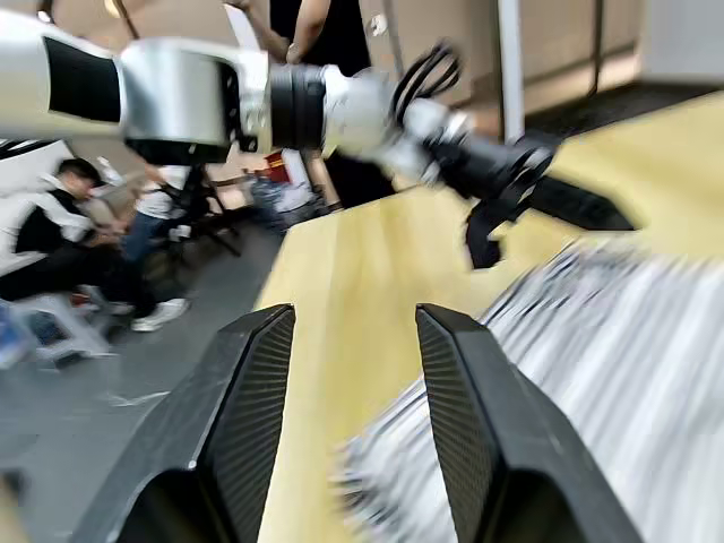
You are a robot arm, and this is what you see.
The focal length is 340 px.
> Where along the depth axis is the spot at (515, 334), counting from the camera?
Its depth is about 274 mm.
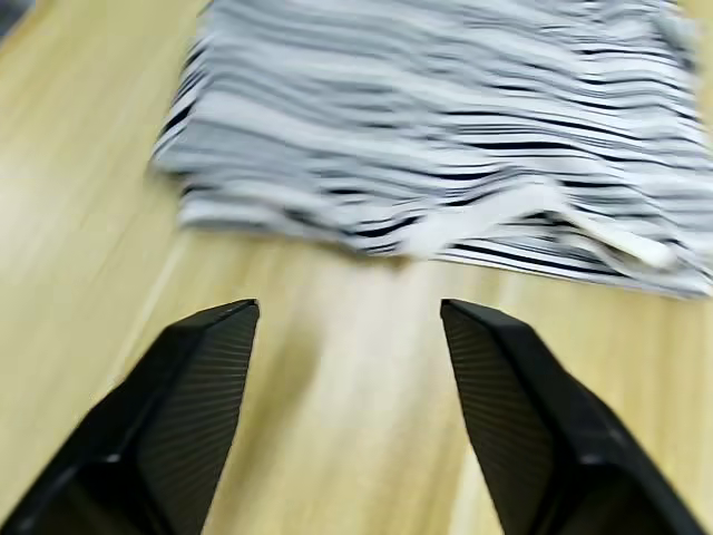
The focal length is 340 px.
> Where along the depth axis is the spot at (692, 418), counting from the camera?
Its depth is about 182 mm.
